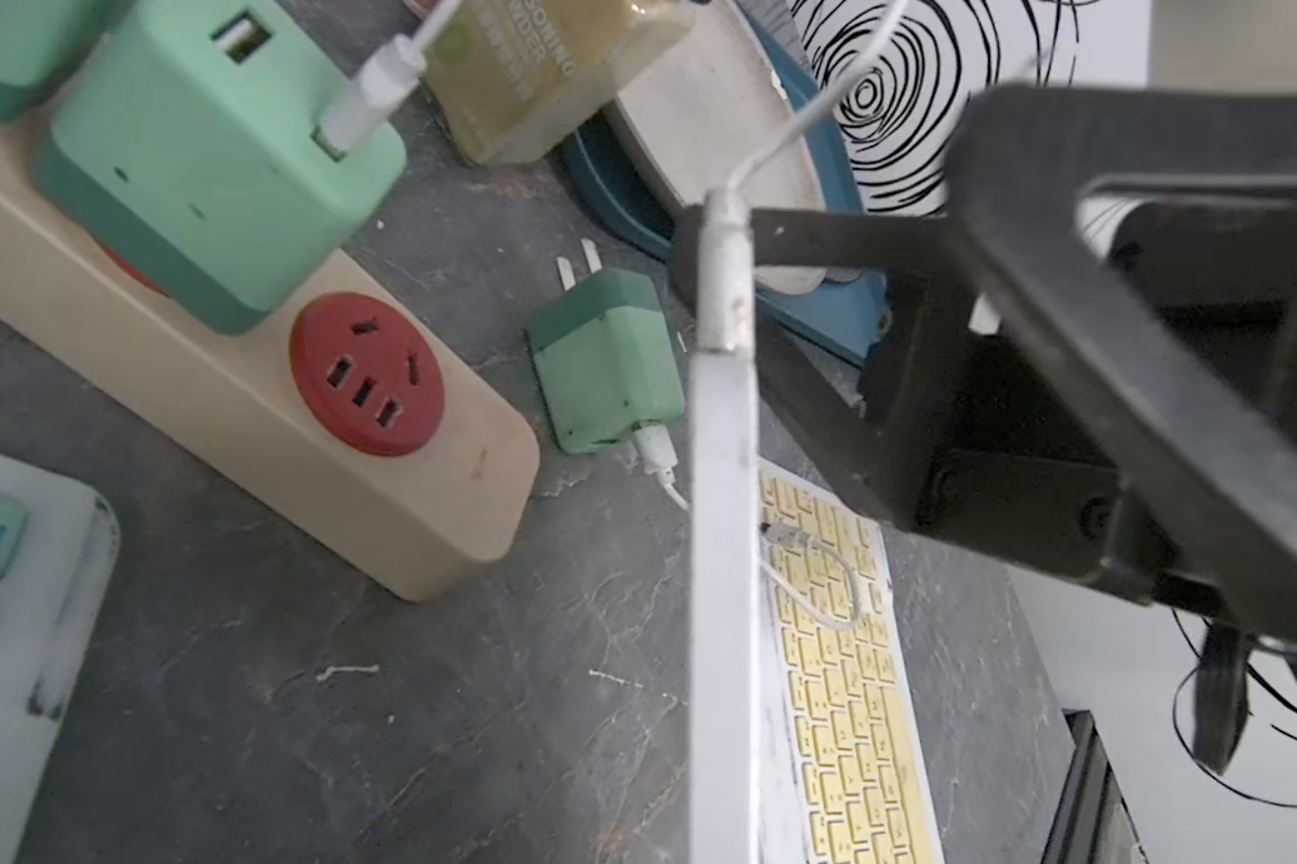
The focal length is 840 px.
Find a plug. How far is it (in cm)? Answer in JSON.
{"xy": [178, 157], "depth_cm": 13.3}
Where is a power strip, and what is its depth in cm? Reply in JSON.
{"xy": [36, 287], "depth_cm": 15.3}
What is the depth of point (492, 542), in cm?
20.1
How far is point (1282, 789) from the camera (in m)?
0.631
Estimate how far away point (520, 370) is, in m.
0.274
